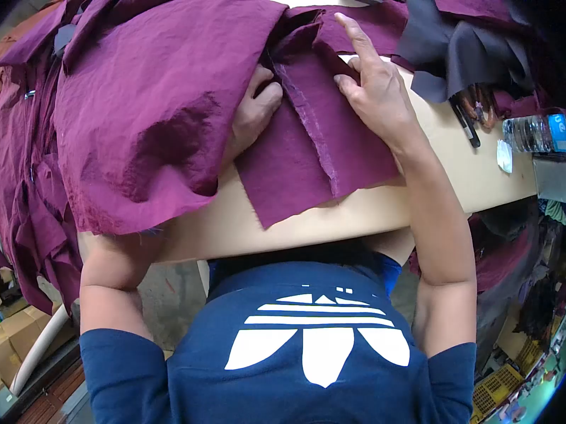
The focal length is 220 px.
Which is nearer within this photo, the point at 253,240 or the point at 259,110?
the point at 259,110

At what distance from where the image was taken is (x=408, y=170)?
17.4 centimetres

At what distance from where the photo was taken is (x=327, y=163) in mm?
216

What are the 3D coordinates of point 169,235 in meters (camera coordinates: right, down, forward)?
(-0.128, 0.025, 0.221)

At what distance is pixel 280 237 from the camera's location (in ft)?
0.747

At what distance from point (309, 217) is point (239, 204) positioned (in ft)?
0.245

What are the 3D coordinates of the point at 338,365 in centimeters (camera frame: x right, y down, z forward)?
(5.1, 13.3, 15.1)

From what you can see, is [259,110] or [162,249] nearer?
[259,110]

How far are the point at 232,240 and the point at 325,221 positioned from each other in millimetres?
101

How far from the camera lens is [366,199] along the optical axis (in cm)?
22.4

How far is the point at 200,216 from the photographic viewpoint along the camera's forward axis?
0.223m

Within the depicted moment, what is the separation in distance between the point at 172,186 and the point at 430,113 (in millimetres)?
303

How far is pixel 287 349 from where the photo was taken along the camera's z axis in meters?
0.151

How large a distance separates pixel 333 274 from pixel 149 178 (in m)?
0.214

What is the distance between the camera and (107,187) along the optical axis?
13.3 centimetres

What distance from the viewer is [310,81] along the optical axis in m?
0.205

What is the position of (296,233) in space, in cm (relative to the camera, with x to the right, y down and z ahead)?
(1.5, 2.2, 22.7)

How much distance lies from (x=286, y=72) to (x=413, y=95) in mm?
160

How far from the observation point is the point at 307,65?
7.87 inches

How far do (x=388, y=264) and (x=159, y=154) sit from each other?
0.396 m
